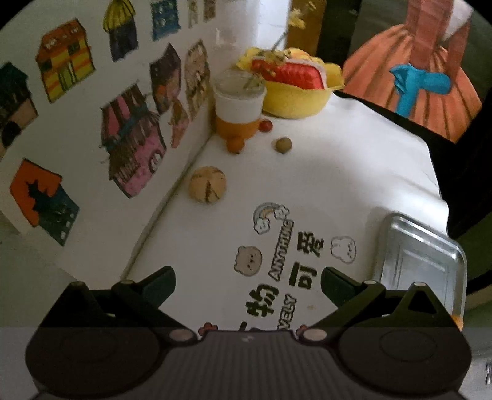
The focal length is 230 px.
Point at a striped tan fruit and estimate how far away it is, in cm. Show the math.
Position in the image: (207, 184)
Edge pixels: (190, 180), (225, 189)
Size in pixels = √((225 − 190)² + (189 − 180)²) = 36 px
Real size ≈ 5.0 cm
Distance = focal length × real size / size in pixels = 230 × 5.0 / 36 = 31.9 cm
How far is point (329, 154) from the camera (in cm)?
39.2
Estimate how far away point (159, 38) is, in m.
0.154
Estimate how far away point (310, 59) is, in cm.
41.0
